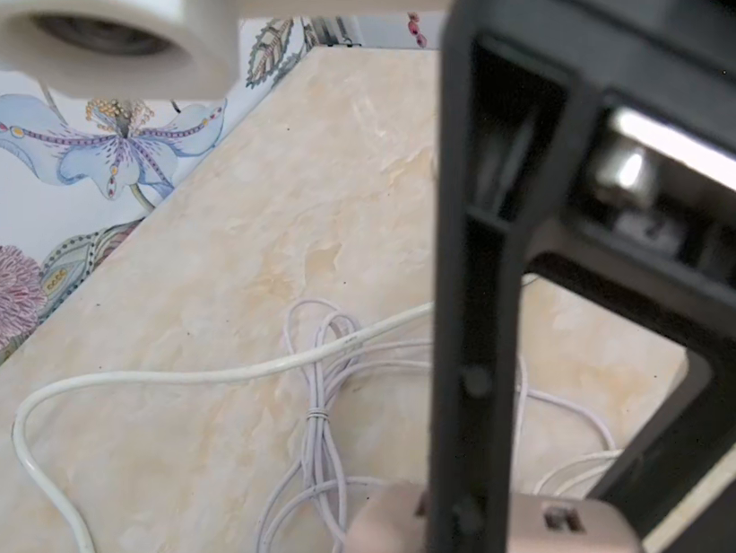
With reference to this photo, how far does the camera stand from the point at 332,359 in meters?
0.42

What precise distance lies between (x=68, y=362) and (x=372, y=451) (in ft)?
0.91

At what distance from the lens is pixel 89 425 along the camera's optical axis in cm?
45.6

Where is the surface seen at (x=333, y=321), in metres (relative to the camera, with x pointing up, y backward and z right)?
(-0.031, -0.440, -0.020)

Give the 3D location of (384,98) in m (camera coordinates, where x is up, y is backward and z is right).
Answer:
(0.163, -0.627, 0.022)

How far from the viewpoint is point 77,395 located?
0.48 metres

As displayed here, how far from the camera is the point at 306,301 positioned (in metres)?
0.46

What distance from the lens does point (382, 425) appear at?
14.32 inches

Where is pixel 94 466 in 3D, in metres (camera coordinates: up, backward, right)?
(-0.118, -0.427, -0.173)

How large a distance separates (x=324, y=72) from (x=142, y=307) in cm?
32.3

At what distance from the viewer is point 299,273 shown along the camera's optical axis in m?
0.49

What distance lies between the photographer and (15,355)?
54.2 cm

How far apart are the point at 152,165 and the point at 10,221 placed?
138mm

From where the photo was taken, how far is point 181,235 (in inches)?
22.94

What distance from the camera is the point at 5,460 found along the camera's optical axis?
0.46m

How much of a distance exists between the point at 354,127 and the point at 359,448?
0.34m
